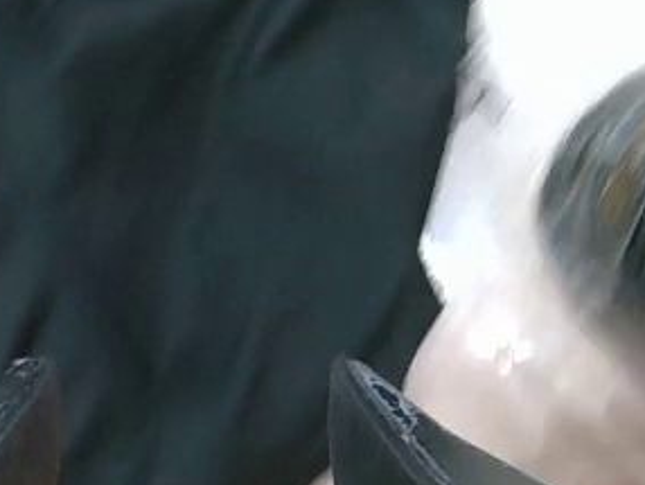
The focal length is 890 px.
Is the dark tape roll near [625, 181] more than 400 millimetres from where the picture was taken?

No.

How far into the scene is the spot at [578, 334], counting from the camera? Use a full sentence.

In this image, the depth of the spot at [578, 334] is roughly 306 millimetres.

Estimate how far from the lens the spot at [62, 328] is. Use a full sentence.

In this image, the depth of the spot at [62, 328] is roughly 267 millimetres.

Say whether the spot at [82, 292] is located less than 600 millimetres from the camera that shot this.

Yes.

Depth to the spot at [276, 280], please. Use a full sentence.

The spot at [276, 280] lies at roughly 285 millimetres from the camera.

